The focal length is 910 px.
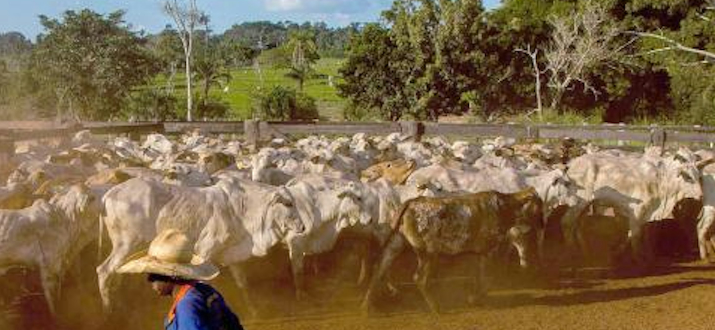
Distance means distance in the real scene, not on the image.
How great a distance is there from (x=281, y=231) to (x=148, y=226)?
1632mm

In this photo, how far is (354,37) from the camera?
47.5 metres

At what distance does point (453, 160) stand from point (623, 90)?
34.0 meters

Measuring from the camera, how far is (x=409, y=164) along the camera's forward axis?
52.0 ft

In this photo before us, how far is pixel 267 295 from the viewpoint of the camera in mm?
11805

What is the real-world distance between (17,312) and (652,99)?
4484cm

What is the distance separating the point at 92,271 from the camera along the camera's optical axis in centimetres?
1228

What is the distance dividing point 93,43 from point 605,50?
26.1m

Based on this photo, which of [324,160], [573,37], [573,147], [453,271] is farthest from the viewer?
[573,37]

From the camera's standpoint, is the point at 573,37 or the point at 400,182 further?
the point at 573,37

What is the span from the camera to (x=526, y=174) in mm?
15175

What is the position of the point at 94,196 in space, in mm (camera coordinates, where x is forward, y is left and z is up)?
(11223, 3264, -395)

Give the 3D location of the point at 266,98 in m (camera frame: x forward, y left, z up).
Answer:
(53.09, 5.33, 3.89)

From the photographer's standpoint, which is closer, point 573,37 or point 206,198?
point 206,198

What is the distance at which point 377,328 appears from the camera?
10.3 meters

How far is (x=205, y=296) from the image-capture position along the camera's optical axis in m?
5.17

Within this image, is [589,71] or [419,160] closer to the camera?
[419,160]

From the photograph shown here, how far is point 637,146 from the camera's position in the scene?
84.2 ft

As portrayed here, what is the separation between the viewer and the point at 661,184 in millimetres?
15196

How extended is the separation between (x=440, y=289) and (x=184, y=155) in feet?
21.4

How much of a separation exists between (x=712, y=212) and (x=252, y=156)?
27.2ft

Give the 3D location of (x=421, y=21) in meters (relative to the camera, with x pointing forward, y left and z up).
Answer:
(45.07, -3.19, 7.10)

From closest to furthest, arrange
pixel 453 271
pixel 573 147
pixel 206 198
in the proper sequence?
pixel 206 198 < pixel 453 271 < pixel 573 147
